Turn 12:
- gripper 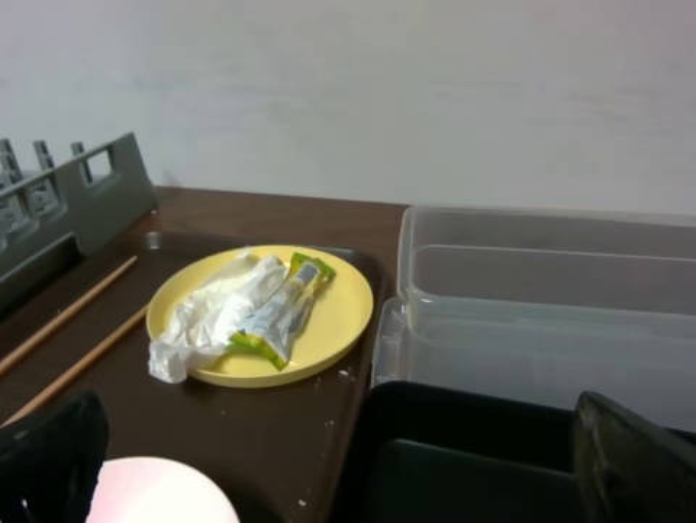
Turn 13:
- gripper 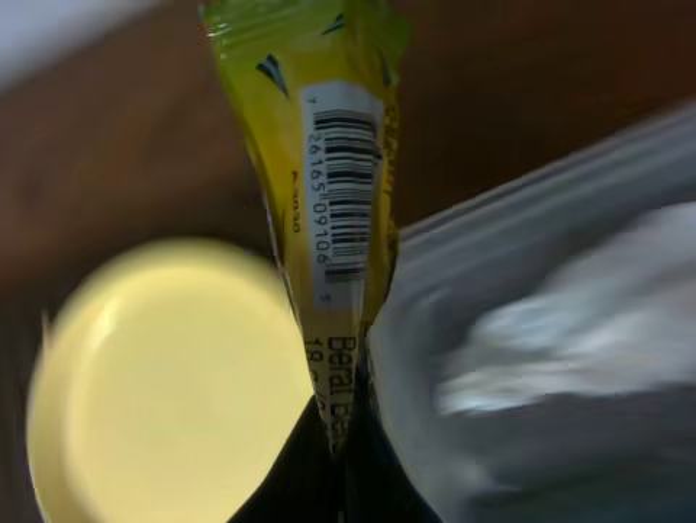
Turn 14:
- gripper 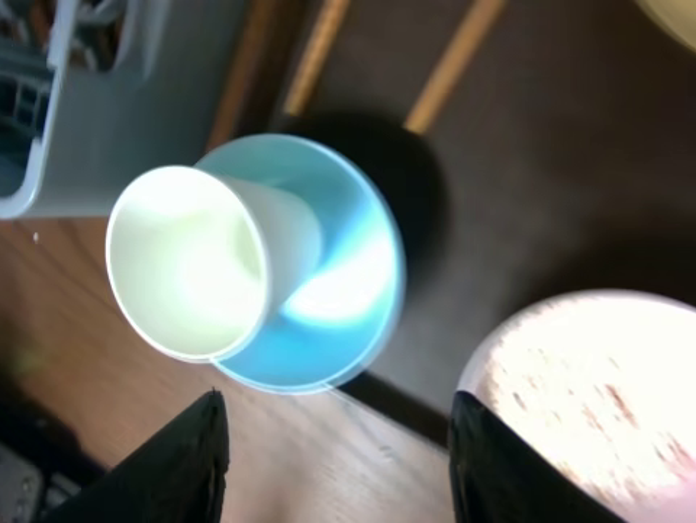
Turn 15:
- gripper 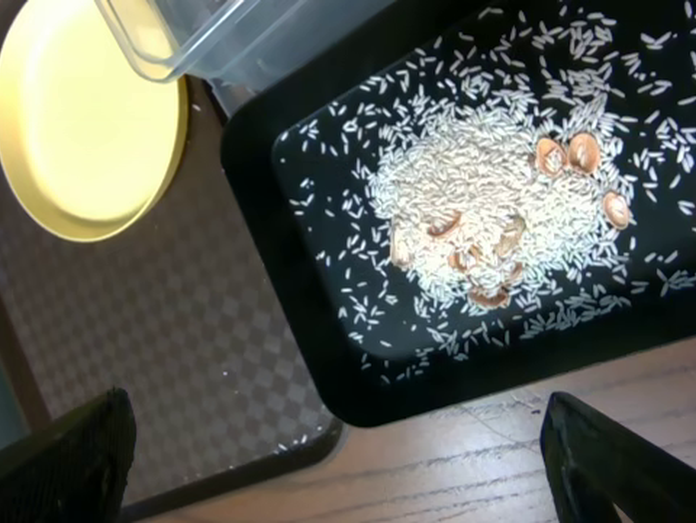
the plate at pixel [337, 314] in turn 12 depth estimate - 391 mm.
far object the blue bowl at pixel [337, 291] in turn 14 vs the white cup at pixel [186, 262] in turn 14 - The blue bowl.
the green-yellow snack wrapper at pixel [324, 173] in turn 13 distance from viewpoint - 82 mm.
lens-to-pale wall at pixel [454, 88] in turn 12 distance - 543 mm.
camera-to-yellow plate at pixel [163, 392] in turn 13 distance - 268 mm.
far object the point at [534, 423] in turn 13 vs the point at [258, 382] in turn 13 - The point at [258, 382] in turn 13.
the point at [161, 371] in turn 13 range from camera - 269 mm.
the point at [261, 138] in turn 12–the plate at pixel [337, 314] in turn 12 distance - 324 mm.
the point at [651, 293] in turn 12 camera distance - 369 mm.
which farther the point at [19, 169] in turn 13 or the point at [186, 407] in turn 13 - The point at [19, 169] in turn 13.
